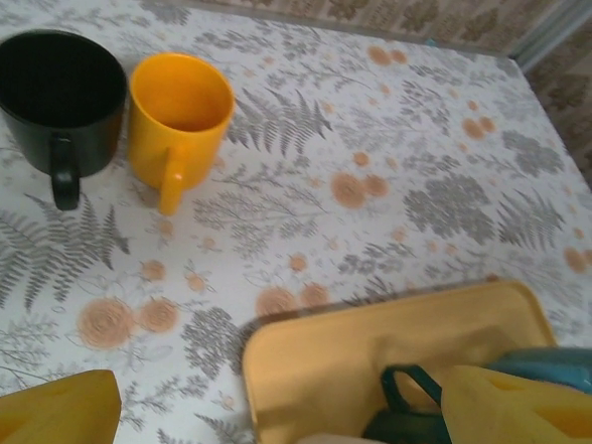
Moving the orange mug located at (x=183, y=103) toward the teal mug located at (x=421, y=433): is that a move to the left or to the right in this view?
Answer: Right
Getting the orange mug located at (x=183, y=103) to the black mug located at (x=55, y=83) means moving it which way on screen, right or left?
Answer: Left
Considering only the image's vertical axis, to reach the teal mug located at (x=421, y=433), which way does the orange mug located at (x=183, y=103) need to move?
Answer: Down
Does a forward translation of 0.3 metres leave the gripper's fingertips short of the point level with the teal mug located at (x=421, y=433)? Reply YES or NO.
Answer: NO
